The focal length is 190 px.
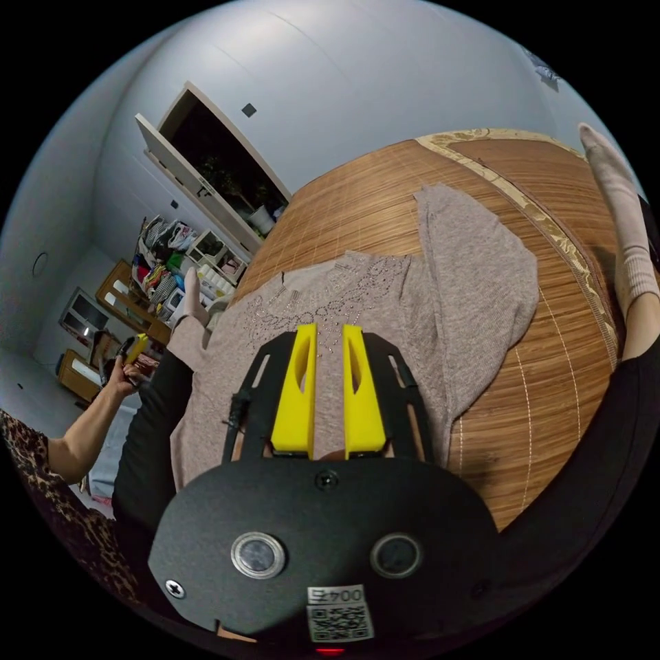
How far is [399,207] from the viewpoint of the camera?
1.188 feet

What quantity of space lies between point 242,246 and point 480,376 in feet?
8.636

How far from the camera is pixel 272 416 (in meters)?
0.068

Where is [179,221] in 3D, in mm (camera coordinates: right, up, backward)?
(-1861, 1438, -1707)

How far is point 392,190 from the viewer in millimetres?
422

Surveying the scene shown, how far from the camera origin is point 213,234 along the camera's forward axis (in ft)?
6.339

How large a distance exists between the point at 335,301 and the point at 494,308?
222mm

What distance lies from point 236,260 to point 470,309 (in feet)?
8.628

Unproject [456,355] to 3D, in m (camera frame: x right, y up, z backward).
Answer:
(0.129, -0.018, -0.168)

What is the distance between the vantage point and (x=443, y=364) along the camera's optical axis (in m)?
0.171

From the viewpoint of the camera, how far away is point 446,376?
0.537 feet

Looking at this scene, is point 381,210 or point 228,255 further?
point 228,255

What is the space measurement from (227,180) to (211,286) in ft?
5.315

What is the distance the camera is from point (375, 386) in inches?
3.15

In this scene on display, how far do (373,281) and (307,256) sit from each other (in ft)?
0.764

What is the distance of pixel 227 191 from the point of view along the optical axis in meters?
2.143

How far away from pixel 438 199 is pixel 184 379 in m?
0.792

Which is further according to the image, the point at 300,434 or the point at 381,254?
the point at 381,254

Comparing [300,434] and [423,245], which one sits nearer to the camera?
[300,434]

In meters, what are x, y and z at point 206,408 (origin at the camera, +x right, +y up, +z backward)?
(-0.263, -0.154, -0.352)

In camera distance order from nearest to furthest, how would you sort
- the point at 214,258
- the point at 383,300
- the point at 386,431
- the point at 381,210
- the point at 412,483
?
the point at 412,483 < the point at 386,431 < the point at 383,300 < the point at 381,210 < the point at 214,258

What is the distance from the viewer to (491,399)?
0.135 metres

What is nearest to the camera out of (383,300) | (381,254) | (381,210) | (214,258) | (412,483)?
(412,483)
